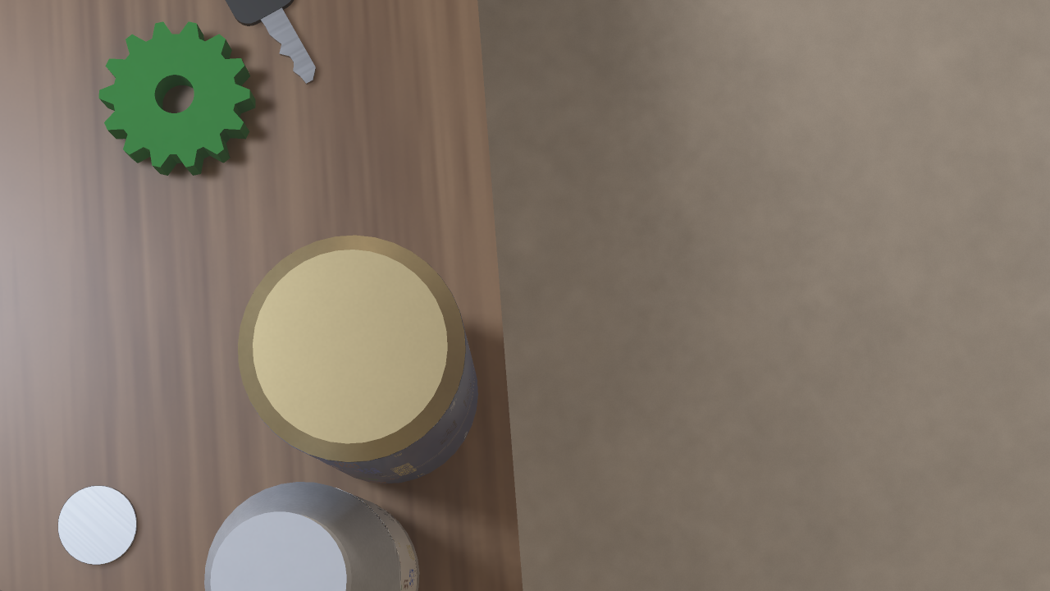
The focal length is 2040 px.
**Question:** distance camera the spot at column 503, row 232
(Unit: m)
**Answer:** Roughly 1.428 metres from the viewpoint.

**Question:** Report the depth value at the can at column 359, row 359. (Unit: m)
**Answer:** The depth is 0.470 metres.

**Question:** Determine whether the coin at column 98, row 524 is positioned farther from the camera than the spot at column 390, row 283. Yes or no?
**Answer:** yes

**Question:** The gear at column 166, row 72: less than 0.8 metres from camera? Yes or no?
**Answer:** yes

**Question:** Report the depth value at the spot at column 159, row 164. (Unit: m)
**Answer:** Roughly 0.599 metres.

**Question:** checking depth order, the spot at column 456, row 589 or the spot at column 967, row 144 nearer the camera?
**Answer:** That's the spot at column 456, row 589.

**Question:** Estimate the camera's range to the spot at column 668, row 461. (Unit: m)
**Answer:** About 1.407 metres.

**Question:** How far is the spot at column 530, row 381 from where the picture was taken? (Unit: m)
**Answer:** Roughly 1.414 metres from the viewpoint.

